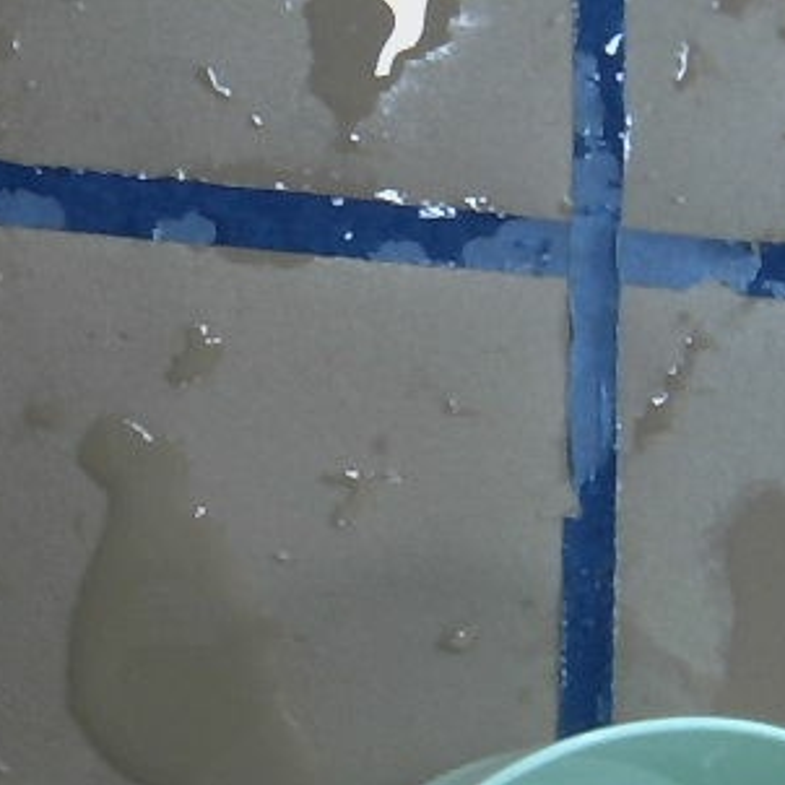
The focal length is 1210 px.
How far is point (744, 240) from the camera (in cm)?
21.8
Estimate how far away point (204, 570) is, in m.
0.20
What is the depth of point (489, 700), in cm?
20.5
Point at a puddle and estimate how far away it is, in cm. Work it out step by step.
Pixel: (175, 666)
Edge pixels: (72, 651), (257, 600)
Span in pixels = sqrt((257 - 72)**2 + (651 - 600)**2) = 192 px
True span ~ 3.1 cm
Depth = focal length * true span / span in pixels = 1210 * 3.1 / 192 = 19.5 cm
